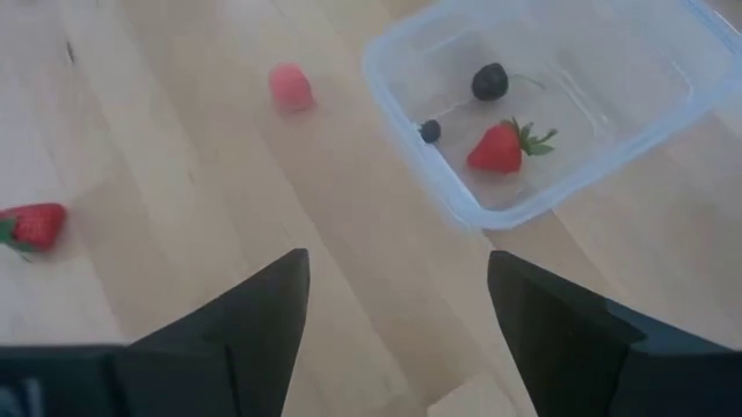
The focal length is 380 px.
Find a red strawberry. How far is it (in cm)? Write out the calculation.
Position in the image: (31, 221)
Endpoints: (33, 205), (33, 251)
Apparent size = 251 - 205 = 46 px
True size ≈ 3.1 cm
Depth = focal length · true size / apparent size = 380 · 3.1 / 46 = 25.6 cm
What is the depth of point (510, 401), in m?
0.225
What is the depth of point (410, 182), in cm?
26.7
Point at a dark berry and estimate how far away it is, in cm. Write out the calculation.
Position in the image: (490, 85)
Endpoints: (472, 92), (505, 75)
Apparent size = √((505 - 472)² + (92 - 75)²) = 37 px
True size ≈ 2.5 cm
Depth = focal length · true size / apparent size = 380 · 2.5 / 37 = 25.7 cm
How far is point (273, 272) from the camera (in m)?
0.086
